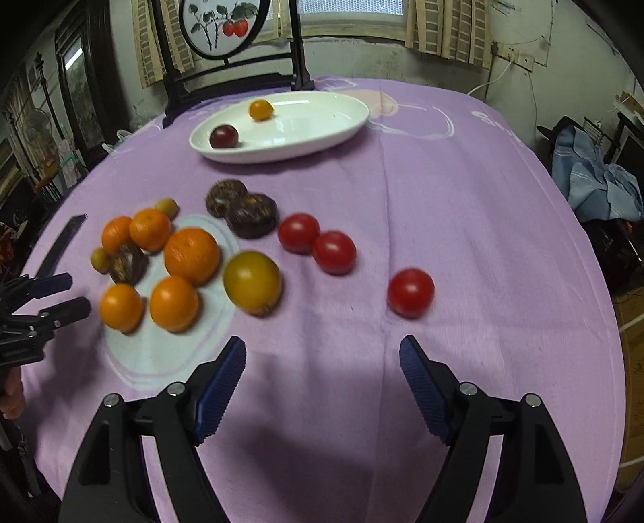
Pretend the robot grabs the small orange at (173, 298) and brings it to the white plate at (309, 122). Does the gripper carry it left or right in the frame?
A. left
B. right
=> B.
In this photo, which way must the white plate at (309, 122) travel vertically to reach the small orange at (173, 298): up or down?
A. down
B. up
=> A.
Is the yellow-green fruit at (251, 276) more than 60 millimeters in width?
A. Yes
B. No
=> B.
